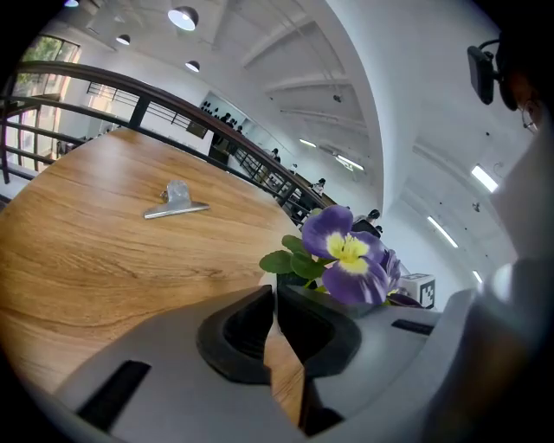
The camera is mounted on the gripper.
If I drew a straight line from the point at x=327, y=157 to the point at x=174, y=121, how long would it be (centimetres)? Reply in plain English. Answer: The distance from the point at x=327, y=157 to the point at x=174, y=121 is 589.0cm.
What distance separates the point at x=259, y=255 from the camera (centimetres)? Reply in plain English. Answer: Measured from the camera, the point at x=259, y=255 is 33.6cm away.
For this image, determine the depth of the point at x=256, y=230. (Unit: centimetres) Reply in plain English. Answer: Measured from the camera, the point at x=256, y=230 is 42.9cm away.
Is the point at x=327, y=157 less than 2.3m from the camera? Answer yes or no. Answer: no
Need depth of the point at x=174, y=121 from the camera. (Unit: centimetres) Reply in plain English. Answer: From where the picture was taken, the point at x=174, y=121 is about 326.5cm away.
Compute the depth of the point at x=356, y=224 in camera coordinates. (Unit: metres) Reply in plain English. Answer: The range from the camera to the point at x=356, y=224 is 1.251m.
